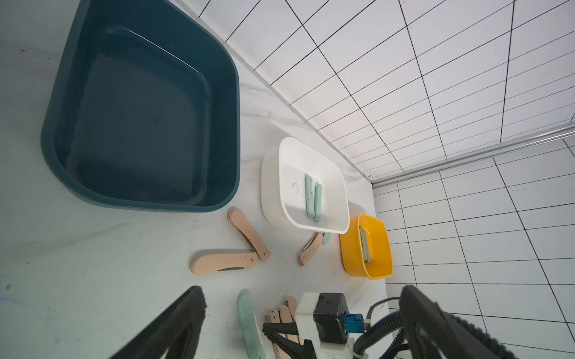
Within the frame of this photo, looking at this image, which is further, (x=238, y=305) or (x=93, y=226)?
(x=238, y=305)

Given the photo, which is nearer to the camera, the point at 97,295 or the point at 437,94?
the point at 97,295

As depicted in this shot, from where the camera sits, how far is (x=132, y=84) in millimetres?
249

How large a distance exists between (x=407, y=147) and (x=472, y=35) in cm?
36.9

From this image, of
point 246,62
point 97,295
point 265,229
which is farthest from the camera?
point 246,62

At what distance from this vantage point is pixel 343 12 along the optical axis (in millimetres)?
384

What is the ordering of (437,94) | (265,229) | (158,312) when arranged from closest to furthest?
(158,312)
(265,229)
(437,94)

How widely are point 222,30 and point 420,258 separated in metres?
0.923

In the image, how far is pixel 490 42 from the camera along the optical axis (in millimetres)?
428

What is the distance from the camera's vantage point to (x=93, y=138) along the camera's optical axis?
20.9 cm

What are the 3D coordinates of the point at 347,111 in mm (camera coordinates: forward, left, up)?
(600, -148, 191)

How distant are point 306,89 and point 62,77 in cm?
45.5

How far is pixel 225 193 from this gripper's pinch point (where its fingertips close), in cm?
19.1

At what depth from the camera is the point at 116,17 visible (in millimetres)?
236

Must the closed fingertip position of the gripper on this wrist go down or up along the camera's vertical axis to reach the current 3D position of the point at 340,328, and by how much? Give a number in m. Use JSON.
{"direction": "down", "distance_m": 0.078}

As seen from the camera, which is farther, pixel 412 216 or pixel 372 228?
pixel 412 216

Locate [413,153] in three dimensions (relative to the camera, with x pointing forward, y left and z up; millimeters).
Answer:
(778, -446, 96)

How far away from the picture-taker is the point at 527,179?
66.2 cm

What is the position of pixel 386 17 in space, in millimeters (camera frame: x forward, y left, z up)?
(391, -171, 296)

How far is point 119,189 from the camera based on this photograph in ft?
0.710

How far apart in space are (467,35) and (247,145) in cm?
49.7

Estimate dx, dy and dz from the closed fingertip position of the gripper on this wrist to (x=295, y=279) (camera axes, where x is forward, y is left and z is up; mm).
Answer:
(298, 4, -131)

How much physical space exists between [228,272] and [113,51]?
0.979 feet

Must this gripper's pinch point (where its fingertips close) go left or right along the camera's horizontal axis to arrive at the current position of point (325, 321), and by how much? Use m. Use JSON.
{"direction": "right", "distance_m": 0.025}

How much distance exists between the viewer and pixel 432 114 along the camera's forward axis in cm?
60.9

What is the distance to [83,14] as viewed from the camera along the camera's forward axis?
0.182 meters

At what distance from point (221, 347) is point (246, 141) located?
29.7 cm
